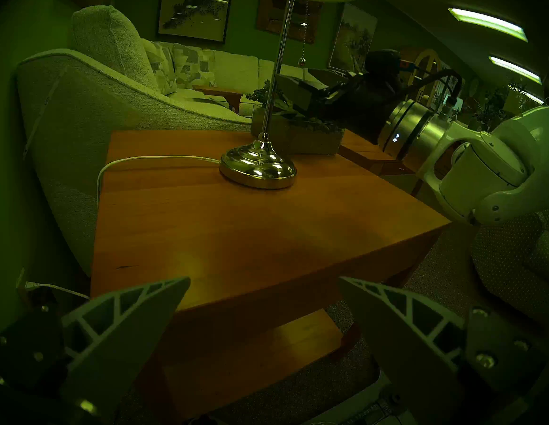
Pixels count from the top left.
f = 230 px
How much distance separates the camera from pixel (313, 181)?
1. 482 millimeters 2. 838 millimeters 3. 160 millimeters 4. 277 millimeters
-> 1.
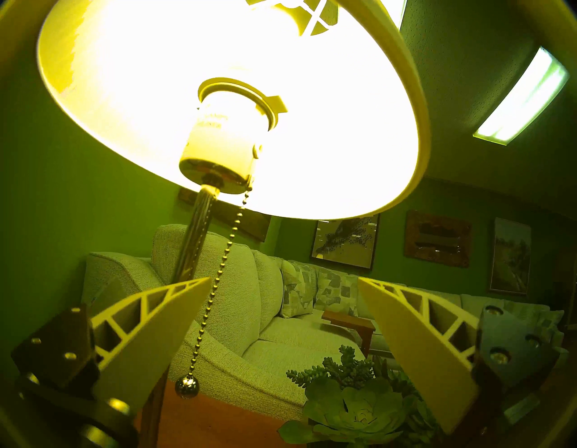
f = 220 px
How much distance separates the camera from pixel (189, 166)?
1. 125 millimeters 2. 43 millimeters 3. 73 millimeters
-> 1.
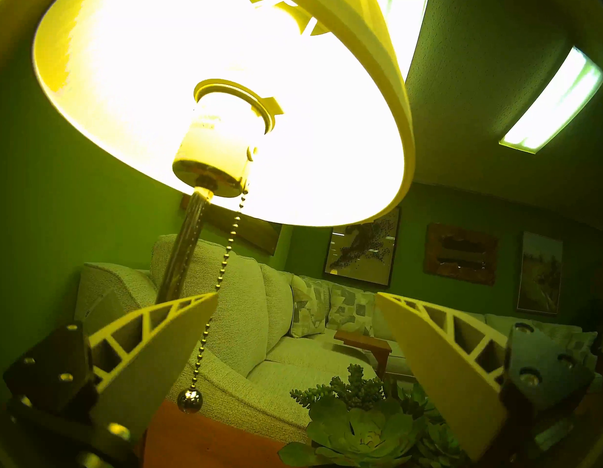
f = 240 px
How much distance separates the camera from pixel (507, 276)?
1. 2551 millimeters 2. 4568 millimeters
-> 1.
